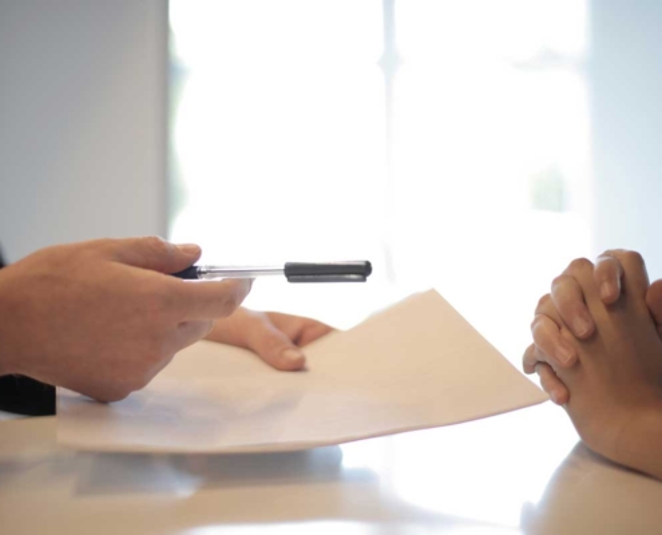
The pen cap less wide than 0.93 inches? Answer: yep
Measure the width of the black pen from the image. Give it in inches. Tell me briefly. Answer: Close to 0.5 inches.
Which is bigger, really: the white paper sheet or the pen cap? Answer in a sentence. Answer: The white paper sheet is bigger.
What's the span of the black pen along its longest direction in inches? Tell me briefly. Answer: Maybe 5.1 inches.
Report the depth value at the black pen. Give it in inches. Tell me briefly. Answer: Estimated at 20.6 inches.
